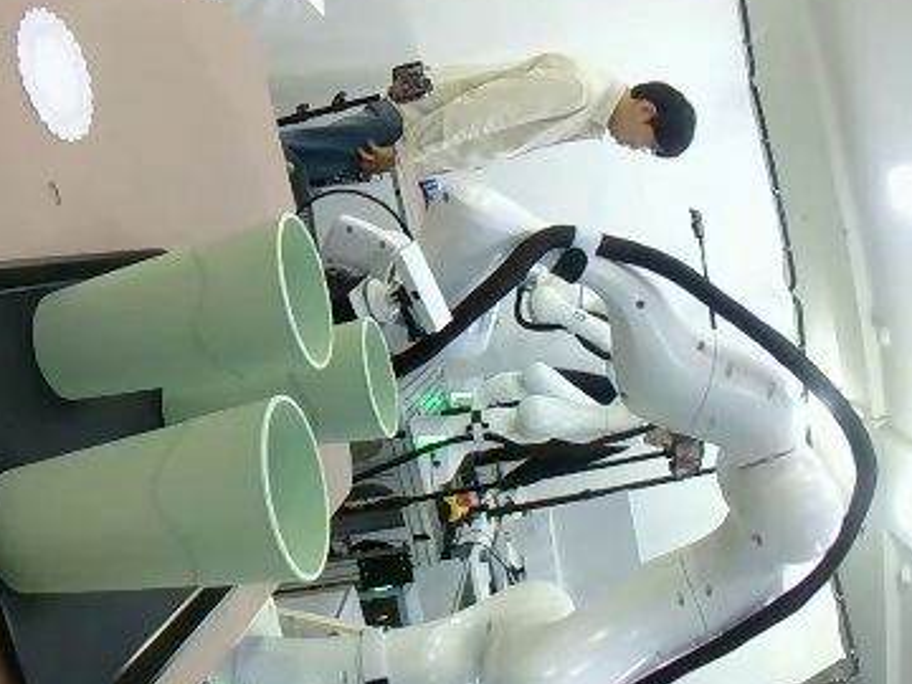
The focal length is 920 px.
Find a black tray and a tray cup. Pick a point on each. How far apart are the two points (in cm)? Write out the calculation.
Black tray: pixel (84, 654), depth ≈ 49.4 cm
Tray cup: pixel (214, 497), depth ≈ 38.1 cm
Offset across the image ≈ 13.8 cm
Depth offset = 49.4 - 38.1 = 11.3 cm
Total distance = √(offset across the image² + depth offset²) = √(13.8² + 11.3²) = 17.8 cm
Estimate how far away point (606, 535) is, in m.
2.693
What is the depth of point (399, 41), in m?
3.043
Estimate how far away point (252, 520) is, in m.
0.377
